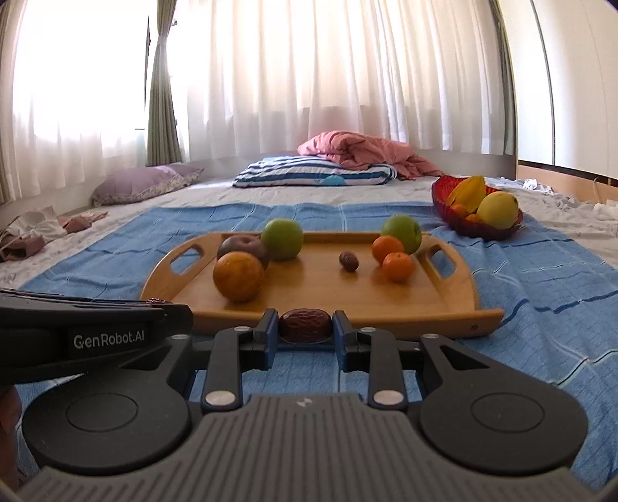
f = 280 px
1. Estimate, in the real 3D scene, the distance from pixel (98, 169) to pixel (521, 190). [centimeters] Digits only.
200
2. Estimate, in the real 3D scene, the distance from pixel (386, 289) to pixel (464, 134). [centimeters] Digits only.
171
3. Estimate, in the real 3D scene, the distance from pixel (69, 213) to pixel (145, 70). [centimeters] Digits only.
119
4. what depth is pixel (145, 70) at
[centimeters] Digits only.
151
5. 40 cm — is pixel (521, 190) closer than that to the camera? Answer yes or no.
no
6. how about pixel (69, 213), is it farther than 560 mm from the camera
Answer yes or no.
yes
